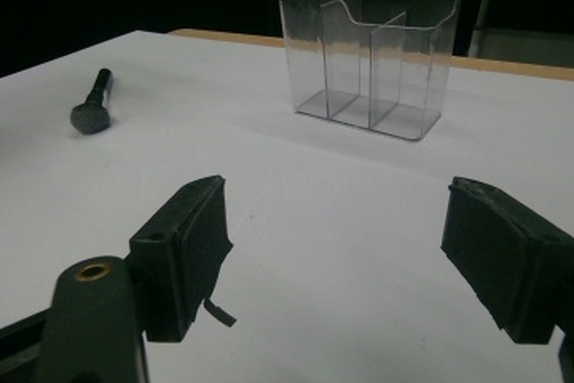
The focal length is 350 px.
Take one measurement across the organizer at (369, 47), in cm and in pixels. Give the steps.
Real span ~ 12.9 cm
Opposite edges: (289, 70), (447, 70)
Apparent span = 447 - 289 = 158 px
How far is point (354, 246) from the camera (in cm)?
19.9
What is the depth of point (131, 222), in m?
0.231
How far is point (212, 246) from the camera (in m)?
0.090
